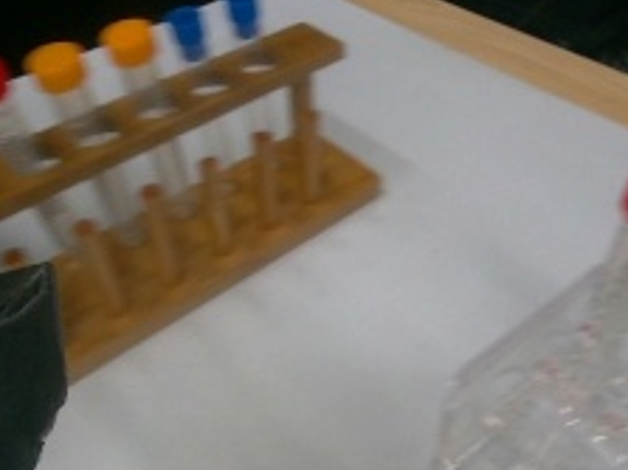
pixel (40, 240) observed depth: 34.7 centimetres.
pixel (102, 223) observed depth: 35.7 centimetres.
pixel (23, 35) observed depth: 92.9 centimetres.
pixel (468, 327) observed depth: 29.6 centimetres.
pixel (375, 432) observed depth: 25.8 centimetres.
pixel (181, 240) observed depth: 32.0 centimetres.
depth at pixel (330, 88): 45.3 centimetres.
